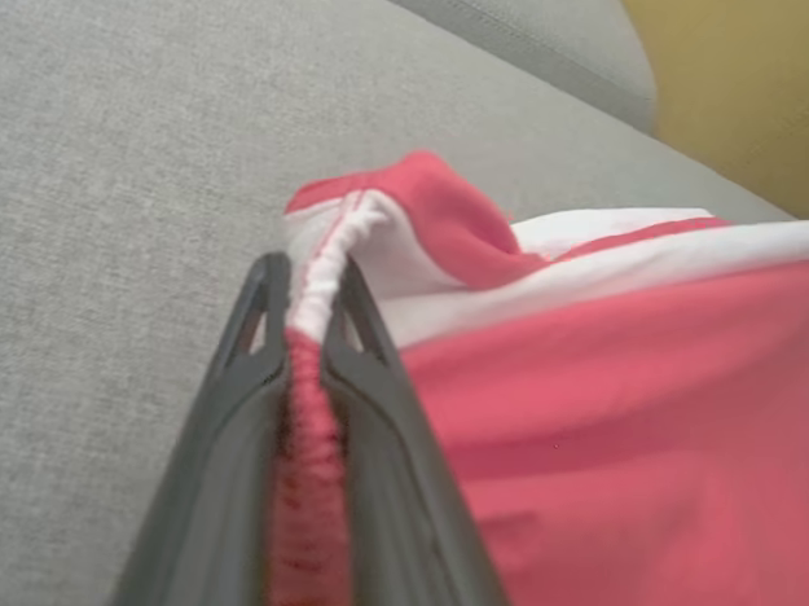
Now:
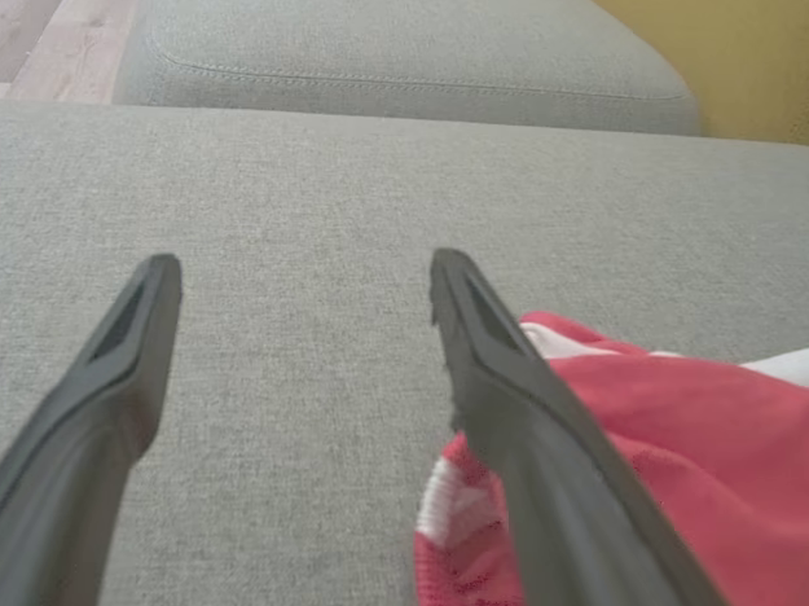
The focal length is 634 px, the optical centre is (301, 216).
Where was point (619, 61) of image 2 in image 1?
[612, 42]
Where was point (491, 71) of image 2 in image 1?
[500, 2]
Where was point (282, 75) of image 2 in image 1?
out of view
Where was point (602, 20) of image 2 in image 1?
out of view
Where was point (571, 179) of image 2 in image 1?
[564, 138]
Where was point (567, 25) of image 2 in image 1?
out of view
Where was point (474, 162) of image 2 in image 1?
[481, 86]
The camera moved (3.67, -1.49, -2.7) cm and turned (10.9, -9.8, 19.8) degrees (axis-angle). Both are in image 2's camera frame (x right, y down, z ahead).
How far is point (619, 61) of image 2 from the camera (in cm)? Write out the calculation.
Match in image 1: (612, 42)
Lens distortion: small
Corrected for the turn = (612, 42) rotated by (-10.9, 9.8, -19.8) degrees = (674, 38)
Disparity in x = 674 - 619 = 55 px
Pixels from centre = 674 - 301 = 373 px
Depth = (focal length * move right - pixels from centre * move ahead) / disparity = (634 * 3.67 - 373 * (-2.7)) / 55 = (2326.78 - (-1007.1)) / 55 = 3333.88 / 55 = 60.6 cm
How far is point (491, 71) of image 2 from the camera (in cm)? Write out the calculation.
Match in image 1: (500, 2)
Lens distortion: small
Corrected for the turn = (500, 2) rotated by (-10.9, 9.8, -19.8) degrees = (543, 47)
Disparity in x = 543 - 491 = 52 px
Pixels from centre = 543 - 301 = 242 px
Depth = (focal length * move right - pixels from centre * move ahead) / disparity = (634 * 3.67 - 242 * (-2.7)) / 52 = (2326.78 - (-653.4)) / 52 = 2980.18 / 52 = 57.3 cm
